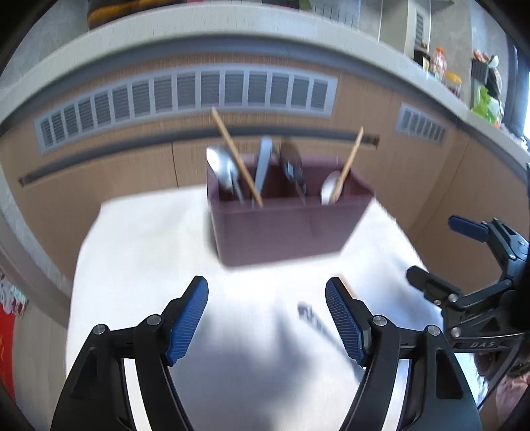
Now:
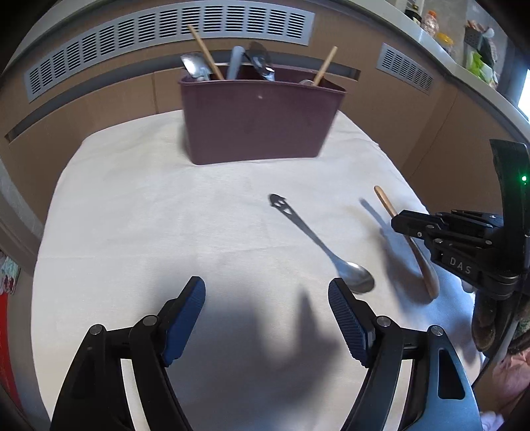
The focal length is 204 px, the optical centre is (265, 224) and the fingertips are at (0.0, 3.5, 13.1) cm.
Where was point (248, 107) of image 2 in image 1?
[280, 228]
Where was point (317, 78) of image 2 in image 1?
[343, 174]
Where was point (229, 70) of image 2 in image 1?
[257, 171]
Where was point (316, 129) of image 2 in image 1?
[342, 233]
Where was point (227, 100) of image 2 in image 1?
[258, 224]
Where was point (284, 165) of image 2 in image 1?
[310, 269]
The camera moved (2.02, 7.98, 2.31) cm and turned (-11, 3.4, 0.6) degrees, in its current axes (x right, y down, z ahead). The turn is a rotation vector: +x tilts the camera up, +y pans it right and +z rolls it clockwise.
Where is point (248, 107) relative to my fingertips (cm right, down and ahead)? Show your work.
In image 1: (280, 228)
Lens distortion: too large to triangulate
Depth by eye ≈ 18.1 cm
Right of the camera ≈ -1.7 cm
Down from the camera ≈ -11.7 cm
From the fingertips = (right, down, depth) - fingertips = (-1.7, -11.7, 18.1) - (0.0, 3.5, 13.1) = (-1.7, -15.2, 5.0) cm
Between the fingers? no
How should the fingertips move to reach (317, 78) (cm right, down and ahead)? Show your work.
In image 1: (343, 174)
Lens distortion: too large to triangulate
Depth by eye ≈ 22.1 cm
Right of the camera ≈ 7.1 cm
Down from the camera ≈ -20.1 cm
From the fingertips = (right, down, depth) - fingertips = (7.1, -20.1, 22.1) - (0.0, 3.5, 13.1) = (7.1, -23.6, 9.0) cm
Between the fingers? no
